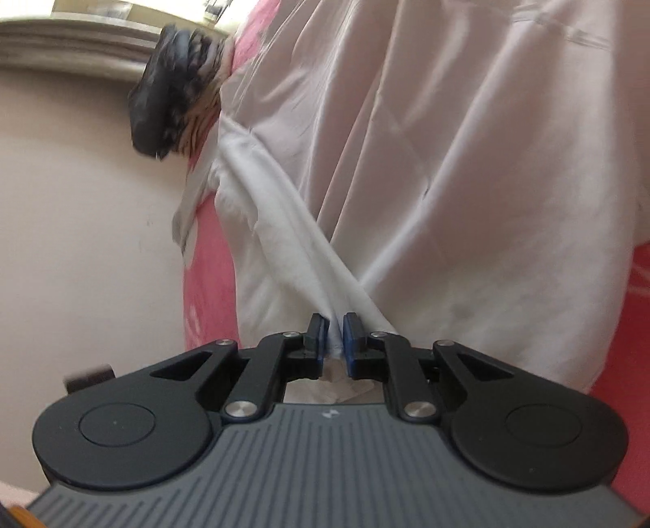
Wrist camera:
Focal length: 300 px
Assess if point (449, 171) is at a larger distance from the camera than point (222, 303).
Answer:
No.
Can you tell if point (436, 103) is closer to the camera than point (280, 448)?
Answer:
No.
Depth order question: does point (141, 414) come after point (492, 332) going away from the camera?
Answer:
No.
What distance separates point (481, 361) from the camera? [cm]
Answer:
7.7 centimeters.
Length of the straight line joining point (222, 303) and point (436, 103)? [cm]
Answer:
33.7 centimeters.
